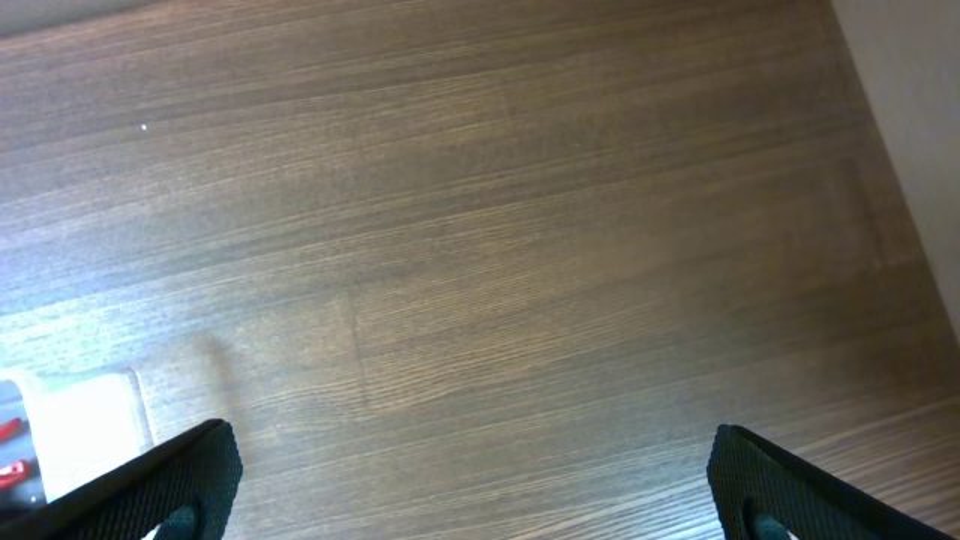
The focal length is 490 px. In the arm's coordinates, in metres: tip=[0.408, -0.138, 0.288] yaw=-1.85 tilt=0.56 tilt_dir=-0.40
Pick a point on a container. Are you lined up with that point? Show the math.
Container: pixel (83, 428)
Where the gripper would land: (449, 358)
Gap right in the image ≈ -0.281 m
Gap up in the image ≈ -0.055 m
Image right, in the arm's axes = (cos(yaw), sin(yaw)) = (cos(-1.85), sin(-1.85)) = (-0.276, -0.961)
Image up, in the arm's axes = (-sin(yaw), cos(yaw)) = (0.961, -0.276)
Move = gap right × image right + gap up × image up = -0.281 × (-0.276, -0.961) + (-0.055) × (0.961, -0.276) = (0.025, 0.285) m
Goal = tip + move = (0.408, -0.138) + (0.025, 0.285) = (0.433, 0.147) m
Distance to move = √(0.025² + 0.285²) = 0.286 m
Lined up (within 0.02 m)? 0.286 ≥ 0.02, so no
